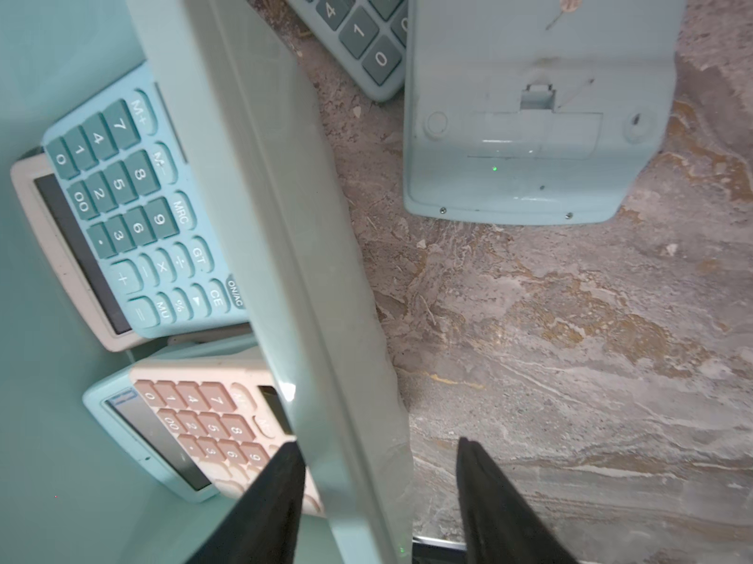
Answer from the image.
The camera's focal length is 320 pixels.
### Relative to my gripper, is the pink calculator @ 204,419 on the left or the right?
left

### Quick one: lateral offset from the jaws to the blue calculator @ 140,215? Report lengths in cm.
left by 13.0

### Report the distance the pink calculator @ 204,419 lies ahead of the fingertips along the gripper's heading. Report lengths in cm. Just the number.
5.8

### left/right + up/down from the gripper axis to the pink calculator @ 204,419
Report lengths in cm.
left by 9.8, down by 5.3

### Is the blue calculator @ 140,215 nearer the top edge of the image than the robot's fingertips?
yes

